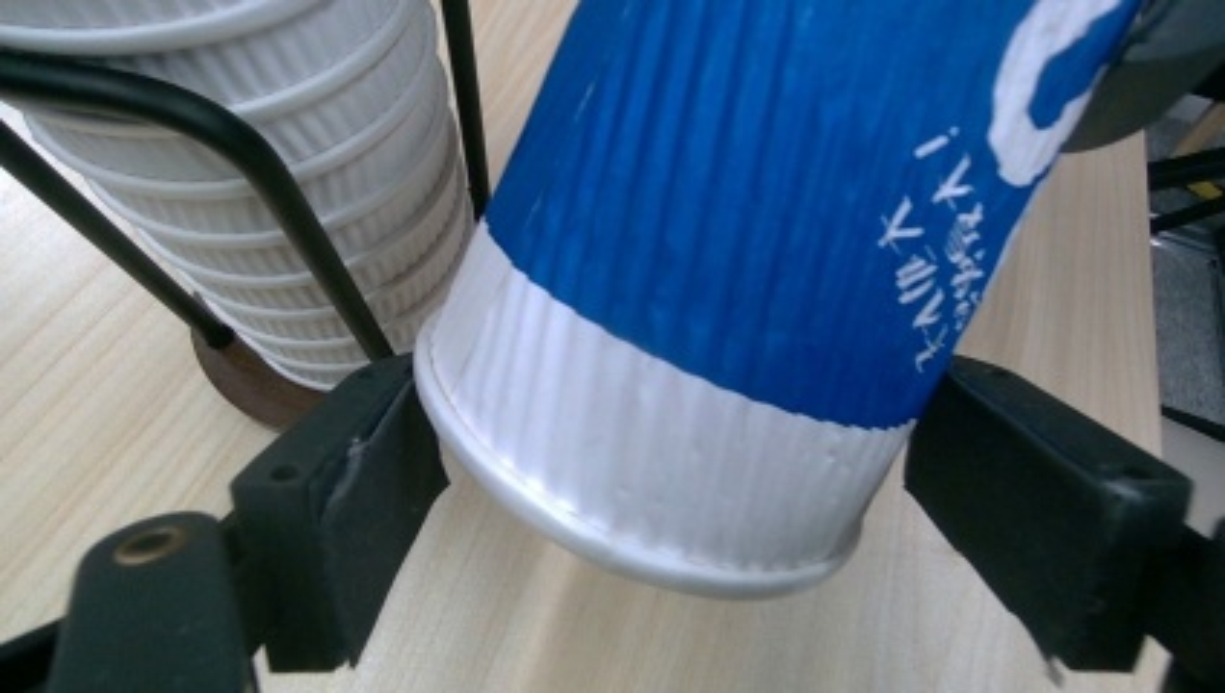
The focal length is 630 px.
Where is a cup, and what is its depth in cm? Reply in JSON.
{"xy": [784, 154], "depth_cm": 6.1}
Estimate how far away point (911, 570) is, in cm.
19.2
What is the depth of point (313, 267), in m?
0.125
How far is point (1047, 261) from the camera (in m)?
0.257
